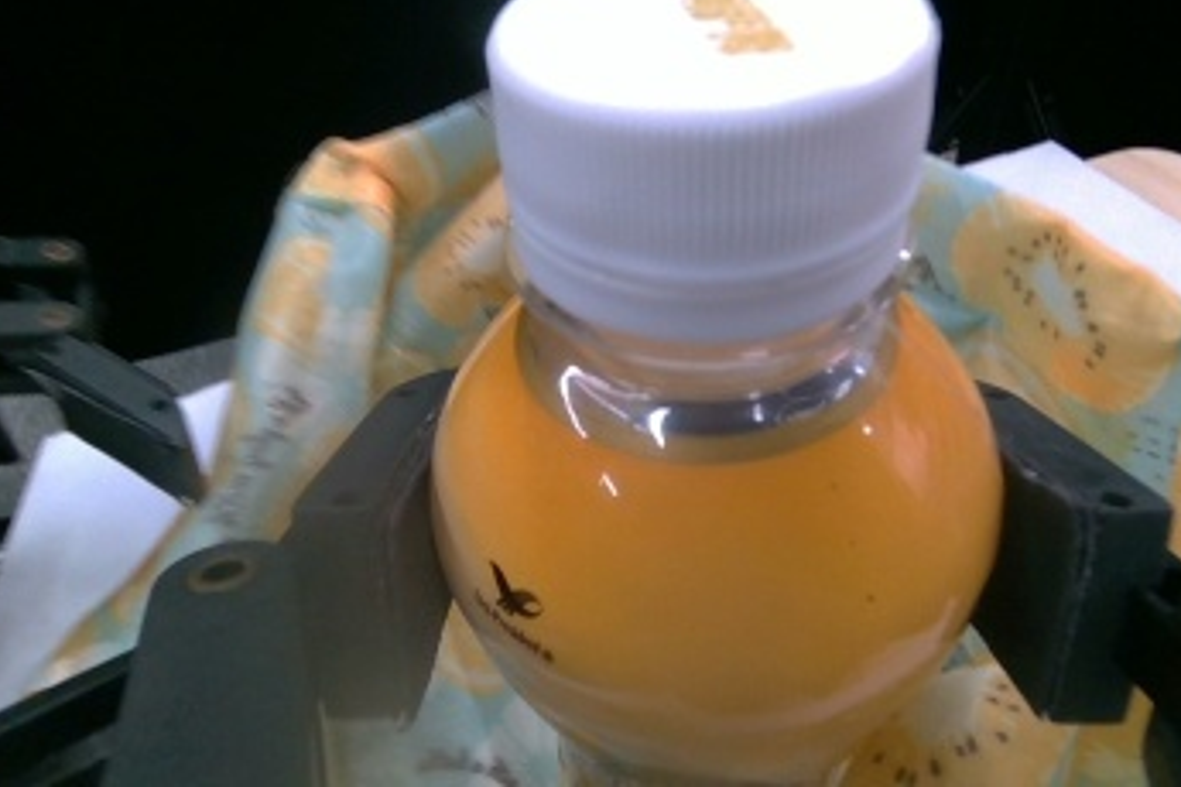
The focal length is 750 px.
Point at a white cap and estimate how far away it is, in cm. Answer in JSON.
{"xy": [713, 121], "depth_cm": 4.6}
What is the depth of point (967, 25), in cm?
122.0
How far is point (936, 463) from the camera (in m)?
0.069
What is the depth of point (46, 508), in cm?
28.9
